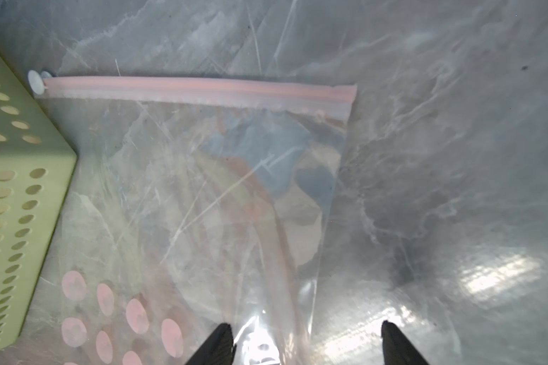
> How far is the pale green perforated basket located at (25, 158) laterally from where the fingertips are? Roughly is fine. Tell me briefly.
0.19 metres left, roughly.
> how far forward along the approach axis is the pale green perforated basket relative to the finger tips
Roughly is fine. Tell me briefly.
Close to 0.09 metres.
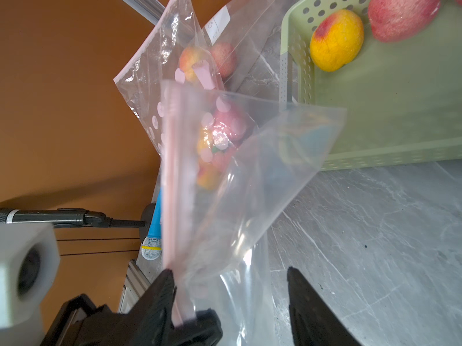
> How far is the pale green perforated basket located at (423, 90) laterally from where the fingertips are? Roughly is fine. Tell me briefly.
0.21 metres right, roughly.
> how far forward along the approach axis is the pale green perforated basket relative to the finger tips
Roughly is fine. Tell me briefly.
Close to 0.17 metres.
